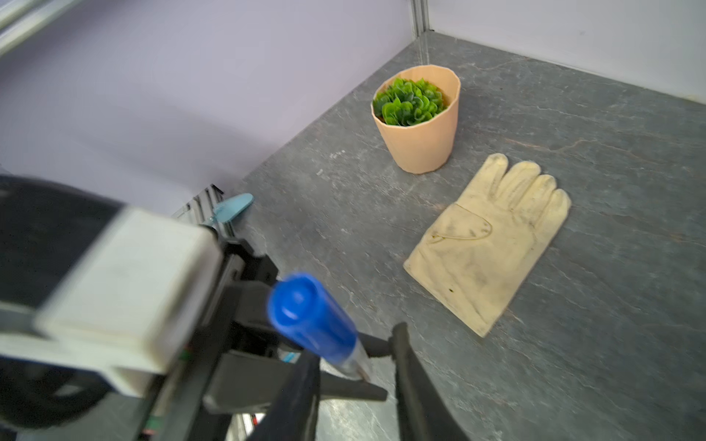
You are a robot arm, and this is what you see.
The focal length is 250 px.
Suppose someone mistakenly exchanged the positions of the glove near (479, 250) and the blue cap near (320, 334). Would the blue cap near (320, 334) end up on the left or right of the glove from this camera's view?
right
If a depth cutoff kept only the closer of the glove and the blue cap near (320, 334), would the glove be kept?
no
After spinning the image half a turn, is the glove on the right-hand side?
no
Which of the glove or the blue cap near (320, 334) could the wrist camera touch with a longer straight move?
the glove
